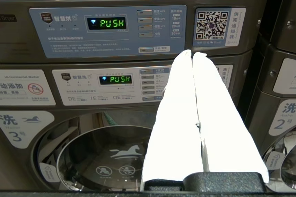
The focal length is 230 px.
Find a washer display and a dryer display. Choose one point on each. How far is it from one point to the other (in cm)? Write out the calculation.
Washer display: pixel (115, 79), depth ≈ 50.6 cm
Dryer display: pixel (106, 23), depth ≈ 42.6 cm
Difference across the image ≈ 10.7 cm
Depth difference = 50.6 − 42.6 = 8.0 cm
Straight-line distance = √(difference across the image² + depth difference²) = √(10.7² + 8.0²) = 13.4 cm
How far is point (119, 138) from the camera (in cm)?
66.8
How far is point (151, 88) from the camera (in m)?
0.531
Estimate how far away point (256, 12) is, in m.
0.457
